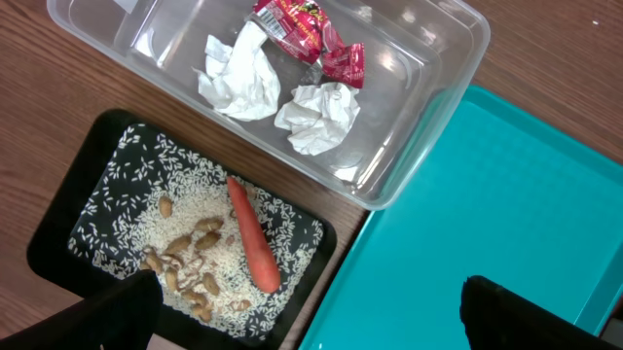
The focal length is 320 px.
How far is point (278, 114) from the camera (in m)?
0.333
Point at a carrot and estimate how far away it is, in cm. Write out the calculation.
Pixel: (263, 263)
Opposite edges: (233, 178), (271, 292)
Apparent size = sqrt((271 - 233)**2 + (292 - 178)**2) = 120 px
Physical size ~ 12.6 cm
Distance from the camera = focal length * physical size / apparent size = 320 * 12.6 / 120 = 33.6 cm
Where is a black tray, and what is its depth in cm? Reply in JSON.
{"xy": [56, 265], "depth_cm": 34.3}
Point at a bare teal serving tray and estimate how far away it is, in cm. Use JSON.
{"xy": [504, 214], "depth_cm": 36.8}
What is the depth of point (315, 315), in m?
0.354
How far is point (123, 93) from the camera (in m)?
0.344
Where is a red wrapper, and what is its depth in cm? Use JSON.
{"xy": [295, 22], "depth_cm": 31.7}
